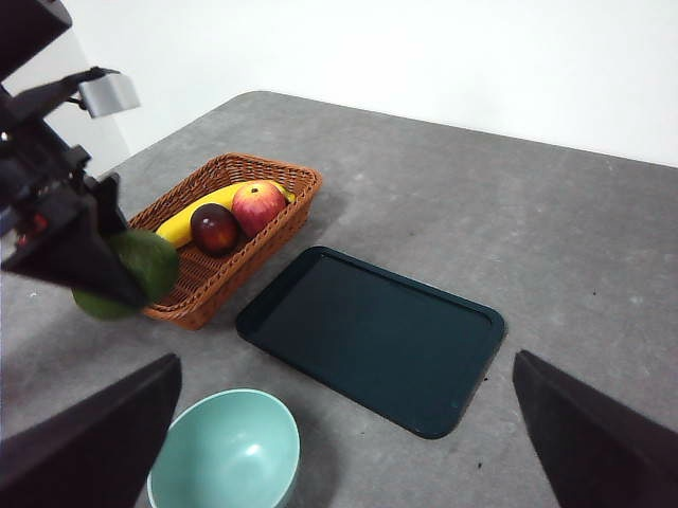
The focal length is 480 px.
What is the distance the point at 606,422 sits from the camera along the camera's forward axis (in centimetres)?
8.5

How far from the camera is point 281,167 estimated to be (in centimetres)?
67.6

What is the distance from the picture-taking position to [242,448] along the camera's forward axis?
42.1 centimetres

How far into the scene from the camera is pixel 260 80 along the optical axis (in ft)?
3.354

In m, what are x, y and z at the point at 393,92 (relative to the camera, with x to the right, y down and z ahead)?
(0.083, -0.289, 0.863)

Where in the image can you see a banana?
(176, 229)

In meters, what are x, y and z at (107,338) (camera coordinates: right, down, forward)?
(-0.276, 0.099, 0.553)

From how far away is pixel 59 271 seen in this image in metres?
0.302

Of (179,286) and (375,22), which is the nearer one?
(179,286)

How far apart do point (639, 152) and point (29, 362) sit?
0.842 meters

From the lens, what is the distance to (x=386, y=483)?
39.8 centimetres

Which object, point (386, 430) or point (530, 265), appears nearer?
point (386, 430)

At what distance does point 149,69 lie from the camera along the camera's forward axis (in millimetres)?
1193

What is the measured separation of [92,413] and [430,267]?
20.21 inches

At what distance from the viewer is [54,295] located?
0.619 meters

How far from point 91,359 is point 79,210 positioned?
0.999 feet

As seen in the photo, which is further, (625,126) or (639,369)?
(625,126)

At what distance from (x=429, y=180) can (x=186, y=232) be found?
0.356 metres
